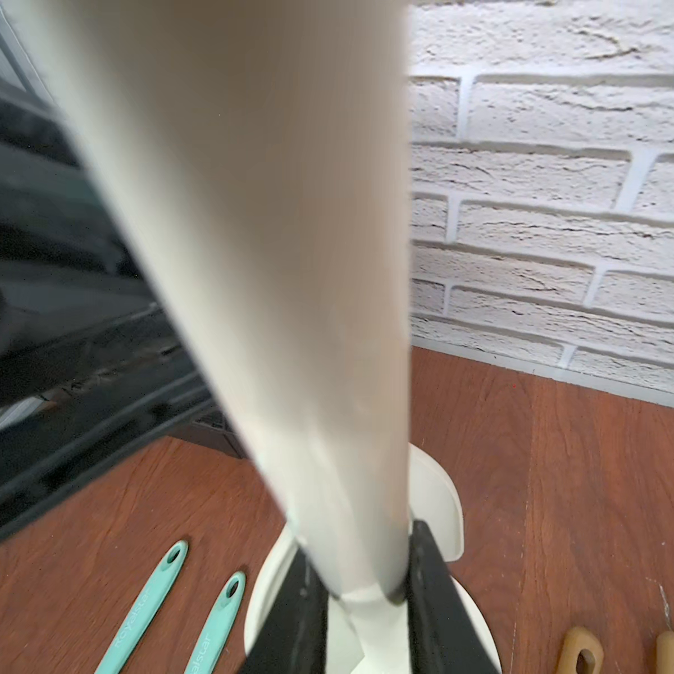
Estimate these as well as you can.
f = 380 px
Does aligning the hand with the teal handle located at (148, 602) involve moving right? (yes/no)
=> no
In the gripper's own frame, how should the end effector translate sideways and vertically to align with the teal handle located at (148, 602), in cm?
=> Go 17 centimetres to the left and 22 centimetres down.
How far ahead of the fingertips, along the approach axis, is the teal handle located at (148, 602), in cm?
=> 11 centimetres in the pointing direction.
